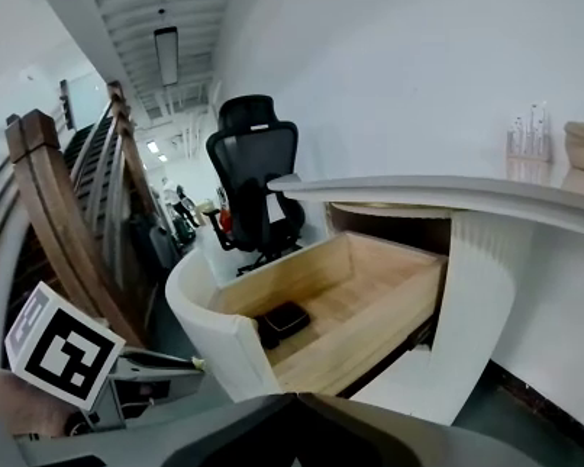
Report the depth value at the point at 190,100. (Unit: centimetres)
~369 cm
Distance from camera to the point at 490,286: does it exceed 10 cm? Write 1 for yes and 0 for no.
1
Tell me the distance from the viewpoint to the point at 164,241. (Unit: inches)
~84 in
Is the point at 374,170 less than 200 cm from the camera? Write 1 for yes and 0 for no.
1
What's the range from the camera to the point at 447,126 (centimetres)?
~58 cm
